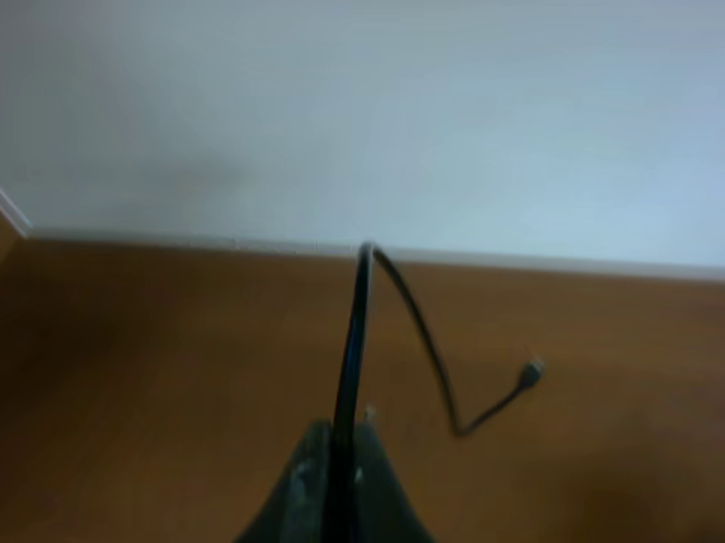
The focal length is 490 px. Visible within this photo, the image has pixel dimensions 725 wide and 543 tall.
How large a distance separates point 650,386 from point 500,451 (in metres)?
0.190

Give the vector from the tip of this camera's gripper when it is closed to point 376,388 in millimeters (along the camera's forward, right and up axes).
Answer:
(473, 19, -101)

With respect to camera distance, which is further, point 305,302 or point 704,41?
point 305,302

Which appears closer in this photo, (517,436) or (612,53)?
(612,53)

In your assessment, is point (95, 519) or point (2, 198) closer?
point (95, 519)

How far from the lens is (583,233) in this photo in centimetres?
61.1

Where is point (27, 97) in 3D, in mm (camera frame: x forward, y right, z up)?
(591, -412, 215)

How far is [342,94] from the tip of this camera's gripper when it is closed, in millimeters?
482

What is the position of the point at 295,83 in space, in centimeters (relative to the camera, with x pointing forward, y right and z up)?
(52.2, -7.2, 20.1)

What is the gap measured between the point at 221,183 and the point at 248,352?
0.224m

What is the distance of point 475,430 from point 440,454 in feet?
0.155

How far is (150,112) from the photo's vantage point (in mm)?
578

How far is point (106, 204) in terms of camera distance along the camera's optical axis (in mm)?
711

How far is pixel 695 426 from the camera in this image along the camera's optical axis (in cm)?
51.7

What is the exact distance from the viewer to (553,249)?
0.639 metres

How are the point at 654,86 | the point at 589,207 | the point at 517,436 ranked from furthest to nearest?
the point at 589,207 > the point at 517,436 > the point at 654,86

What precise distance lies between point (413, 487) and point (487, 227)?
0.324 metres

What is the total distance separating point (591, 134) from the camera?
51.2 centimetres

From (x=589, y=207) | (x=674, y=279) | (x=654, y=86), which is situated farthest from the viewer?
(x=674, y=279)

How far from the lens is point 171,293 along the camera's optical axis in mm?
685

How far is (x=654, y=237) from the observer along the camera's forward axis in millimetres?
598

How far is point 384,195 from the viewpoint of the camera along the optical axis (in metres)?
0.615

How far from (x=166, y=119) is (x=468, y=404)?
19.14 inches

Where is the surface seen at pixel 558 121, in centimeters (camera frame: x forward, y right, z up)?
(50.6, 20.1, 15.4)

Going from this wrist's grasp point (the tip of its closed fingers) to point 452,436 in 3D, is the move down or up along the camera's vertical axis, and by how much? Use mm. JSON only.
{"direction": "down", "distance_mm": 143}

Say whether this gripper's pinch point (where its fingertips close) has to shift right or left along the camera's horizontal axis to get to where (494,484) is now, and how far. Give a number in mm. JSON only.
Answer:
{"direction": "right", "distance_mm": 135}

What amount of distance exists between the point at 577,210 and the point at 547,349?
169mm
